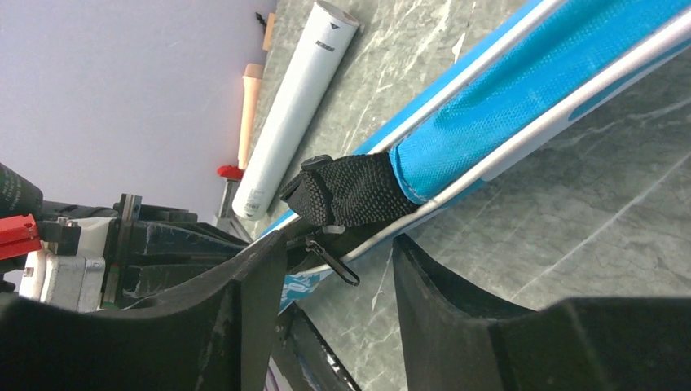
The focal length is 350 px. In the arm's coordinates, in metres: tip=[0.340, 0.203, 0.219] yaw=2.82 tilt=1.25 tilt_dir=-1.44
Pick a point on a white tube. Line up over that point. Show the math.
White tube: pixel (332, 24)
Where the gripper would land: (559, 242)
Gap right in the picture ≈ -0.230 m
Gap up in the picture ≈ 0.284 m
Picture right, in the arm's axes = (cos(yaw), sin(yaw)) = (cos(2.82), sin(2.82)) = (-0.949, 0.316)
Picture up, in the arm's axes = (-sin(yaw), cos(yaw)) = (-0.316, -0.949)
Move = gap right * picture right + gap up * picture up = -0.230 * (-0.949, 0.316) + 0.284 * (-0.316, -0.949) = (0.129, -0.342) m
Target = tip + move = (0.340, 0.203) + (0.129, -0.342) = (0.469, -0.139) m
Distance to move = sqrt(0.129^2 + (-0.342)^2) = 0.366 m
Already lined up (within 0.02 m)? 0.366 >= 0.02, so no
